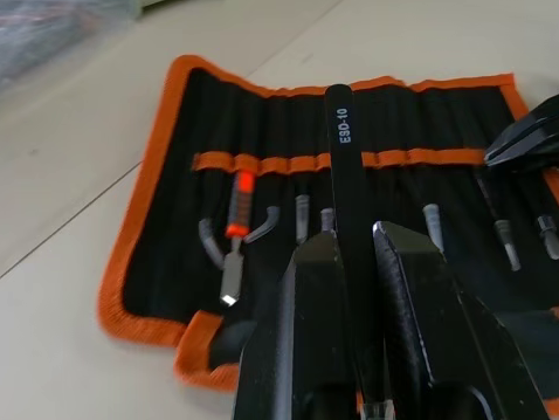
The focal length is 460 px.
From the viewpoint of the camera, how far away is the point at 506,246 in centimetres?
20.5

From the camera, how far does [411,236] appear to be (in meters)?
0.08

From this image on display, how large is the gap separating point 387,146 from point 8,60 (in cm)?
23.1

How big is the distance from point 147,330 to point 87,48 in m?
0.20

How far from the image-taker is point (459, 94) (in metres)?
0.28

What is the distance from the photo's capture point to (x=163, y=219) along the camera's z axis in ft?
0.75

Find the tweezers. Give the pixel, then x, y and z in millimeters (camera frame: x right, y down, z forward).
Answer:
[345, 169], at (16, -10, 111)

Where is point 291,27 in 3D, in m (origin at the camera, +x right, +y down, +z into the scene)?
(0.010, -0.142, 0.353)

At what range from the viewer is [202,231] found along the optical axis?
0.735ft

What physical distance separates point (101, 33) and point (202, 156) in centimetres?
13.0

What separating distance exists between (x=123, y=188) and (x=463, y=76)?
8.72 inches

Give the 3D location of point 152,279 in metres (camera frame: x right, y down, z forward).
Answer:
(-0.056, 0.030, 0.209)

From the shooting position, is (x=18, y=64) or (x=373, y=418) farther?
(x=18, y=64)

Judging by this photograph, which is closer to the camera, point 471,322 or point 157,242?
point 471,322

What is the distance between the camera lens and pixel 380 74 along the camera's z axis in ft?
0.99

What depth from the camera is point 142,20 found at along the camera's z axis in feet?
1.19

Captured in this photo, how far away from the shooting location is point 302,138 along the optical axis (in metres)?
0.26

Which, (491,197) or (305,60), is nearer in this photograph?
(491,197)
